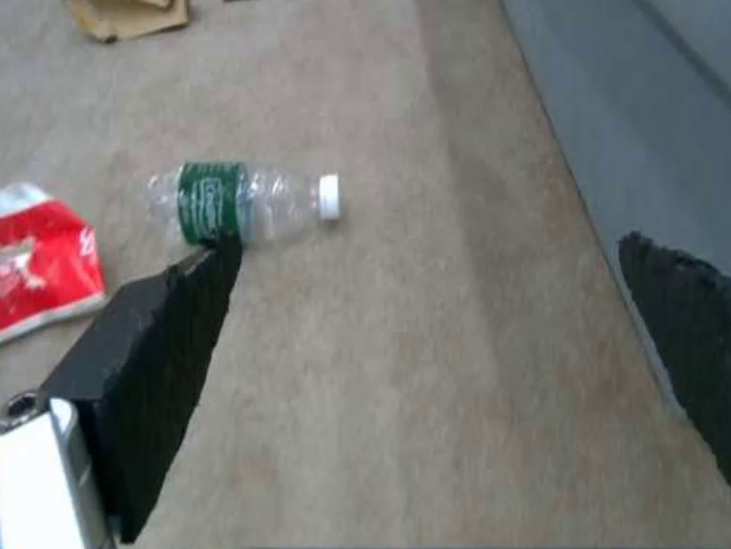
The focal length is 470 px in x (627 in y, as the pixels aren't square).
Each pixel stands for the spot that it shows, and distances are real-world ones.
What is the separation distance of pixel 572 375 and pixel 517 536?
0.106 meters

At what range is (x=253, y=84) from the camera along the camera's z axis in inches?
24.86

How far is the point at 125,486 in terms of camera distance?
70 mm

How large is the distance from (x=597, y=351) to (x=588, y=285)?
52 millimetres

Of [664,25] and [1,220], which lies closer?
[664,25]

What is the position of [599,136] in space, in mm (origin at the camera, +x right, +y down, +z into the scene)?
(203, -90, 387)

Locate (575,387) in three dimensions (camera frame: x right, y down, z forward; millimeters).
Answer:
(163, 65, 352)

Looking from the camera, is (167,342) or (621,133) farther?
(621,133)

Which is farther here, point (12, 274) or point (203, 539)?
point (12, 274)

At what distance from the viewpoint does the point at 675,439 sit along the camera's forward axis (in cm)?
32.1

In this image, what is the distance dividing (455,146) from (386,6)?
0.285 meters

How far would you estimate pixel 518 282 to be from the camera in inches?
16.12

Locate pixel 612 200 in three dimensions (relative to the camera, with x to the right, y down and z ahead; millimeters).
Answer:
(210, -47, 380)

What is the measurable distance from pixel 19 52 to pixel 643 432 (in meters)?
0.933

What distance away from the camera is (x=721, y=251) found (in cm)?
25.5

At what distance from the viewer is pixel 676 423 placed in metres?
0.327

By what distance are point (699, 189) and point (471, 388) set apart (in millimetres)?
186

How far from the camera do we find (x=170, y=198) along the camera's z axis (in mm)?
439

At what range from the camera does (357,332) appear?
1.329 feet

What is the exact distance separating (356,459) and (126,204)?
14.05 inches

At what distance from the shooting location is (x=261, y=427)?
0.371 meters

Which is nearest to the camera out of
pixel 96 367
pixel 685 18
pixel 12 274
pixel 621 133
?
pixel 96 367

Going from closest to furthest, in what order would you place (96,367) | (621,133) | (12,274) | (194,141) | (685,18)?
(96,367)
(685,18)
(621,133)
(12,274)
(194,141)
